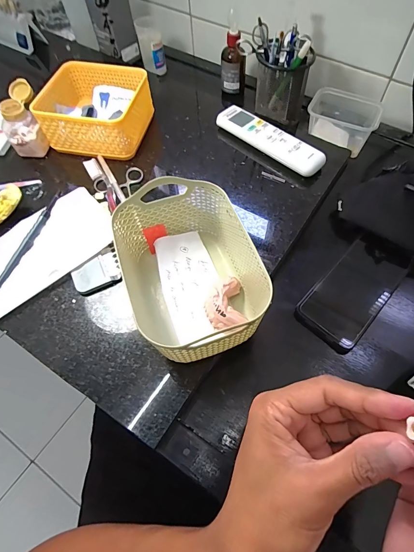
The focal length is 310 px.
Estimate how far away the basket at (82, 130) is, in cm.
46.8
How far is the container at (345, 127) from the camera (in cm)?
50.4
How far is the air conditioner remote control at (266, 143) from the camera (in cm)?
47.0
